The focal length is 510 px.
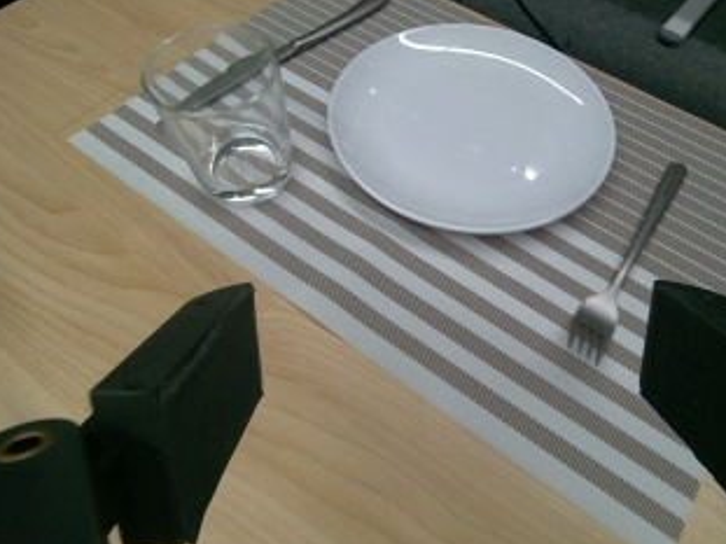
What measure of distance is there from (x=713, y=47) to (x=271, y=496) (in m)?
1.780

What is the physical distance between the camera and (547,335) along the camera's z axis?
28.9 cm

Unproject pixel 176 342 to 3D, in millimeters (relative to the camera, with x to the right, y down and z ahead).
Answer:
(-27, 10, 78)

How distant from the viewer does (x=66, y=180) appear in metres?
0.358

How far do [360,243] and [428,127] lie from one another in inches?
4.30

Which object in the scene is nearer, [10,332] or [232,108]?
[232,108]

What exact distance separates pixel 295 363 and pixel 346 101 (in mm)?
194

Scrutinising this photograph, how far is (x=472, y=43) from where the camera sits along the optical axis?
401mm

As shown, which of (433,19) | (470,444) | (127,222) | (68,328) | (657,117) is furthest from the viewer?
(433,19)

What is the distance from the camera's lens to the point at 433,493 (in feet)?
0.820

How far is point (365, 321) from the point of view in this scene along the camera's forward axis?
0.298 meters

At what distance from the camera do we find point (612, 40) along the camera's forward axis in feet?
4.742

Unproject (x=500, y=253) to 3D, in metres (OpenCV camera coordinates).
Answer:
(0.088, -0.012, 0.317)

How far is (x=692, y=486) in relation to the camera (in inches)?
9.62

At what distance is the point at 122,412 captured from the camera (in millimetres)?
65

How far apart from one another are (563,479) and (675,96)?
4.735 ft

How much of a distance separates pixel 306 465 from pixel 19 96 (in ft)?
1.152

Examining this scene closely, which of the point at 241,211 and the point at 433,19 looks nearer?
the point at 241,211

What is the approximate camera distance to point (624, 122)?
1.212 feet

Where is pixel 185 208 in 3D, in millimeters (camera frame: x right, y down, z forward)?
(-115, -41, 343)

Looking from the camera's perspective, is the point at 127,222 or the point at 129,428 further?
the point at 127,222

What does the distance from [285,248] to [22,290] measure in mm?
156

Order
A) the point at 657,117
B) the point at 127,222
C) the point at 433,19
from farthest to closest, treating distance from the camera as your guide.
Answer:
1. the point at 433,19
2. the point at 657,117
3. the point at 127,222
